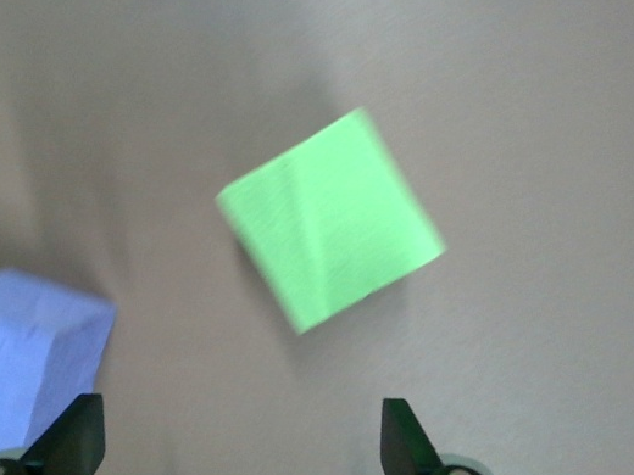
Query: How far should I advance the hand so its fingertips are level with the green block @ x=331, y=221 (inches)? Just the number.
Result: 0.4
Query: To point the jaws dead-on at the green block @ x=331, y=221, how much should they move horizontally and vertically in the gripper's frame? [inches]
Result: right by 1.2 and up by 2.7
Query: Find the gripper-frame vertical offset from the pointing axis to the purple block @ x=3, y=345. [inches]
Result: up by 0.8
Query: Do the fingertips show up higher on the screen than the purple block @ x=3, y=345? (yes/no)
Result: no
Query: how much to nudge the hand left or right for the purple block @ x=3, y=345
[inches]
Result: left by 3.9
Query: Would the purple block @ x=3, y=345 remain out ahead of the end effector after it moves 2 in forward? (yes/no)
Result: no
